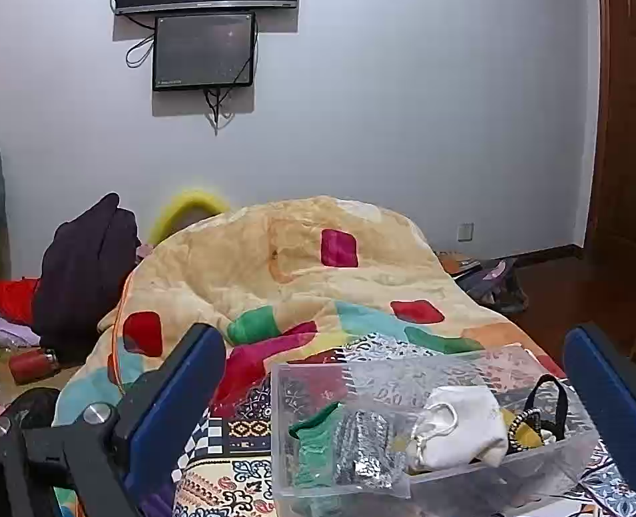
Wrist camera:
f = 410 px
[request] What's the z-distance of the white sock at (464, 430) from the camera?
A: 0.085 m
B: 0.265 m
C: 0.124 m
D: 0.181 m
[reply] B
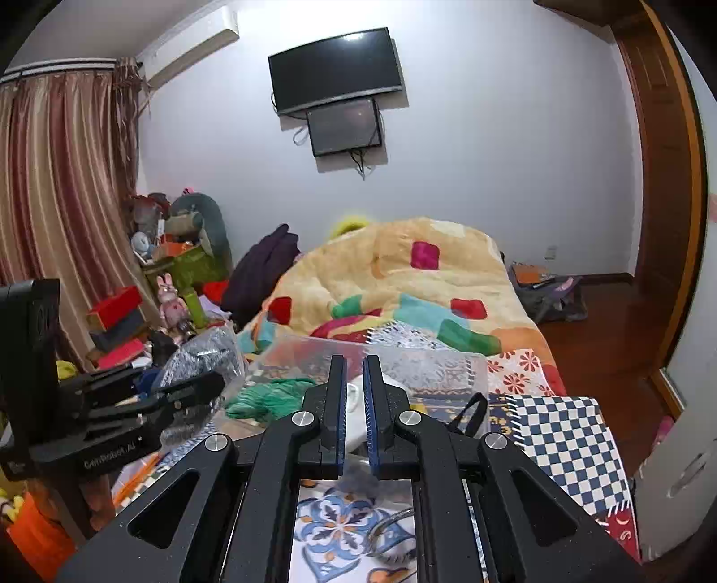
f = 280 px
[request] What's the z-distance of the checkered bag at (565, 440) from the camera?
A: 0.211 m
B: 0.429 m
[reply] A
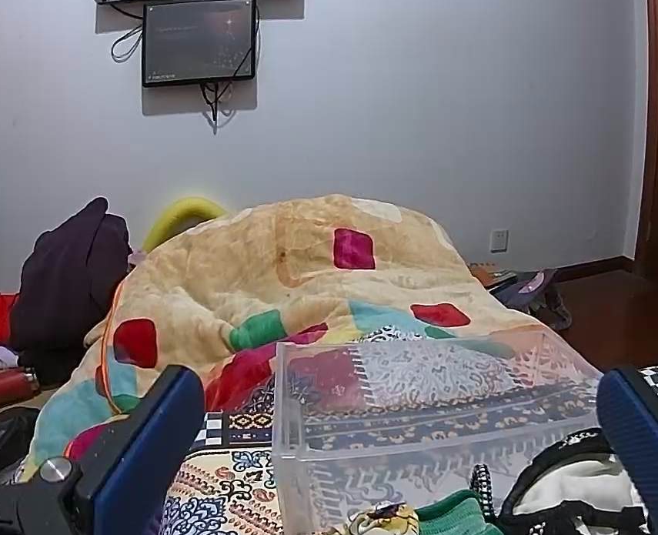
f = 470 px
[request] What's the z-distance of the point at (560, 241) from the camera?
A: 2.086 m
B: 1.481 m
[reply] A
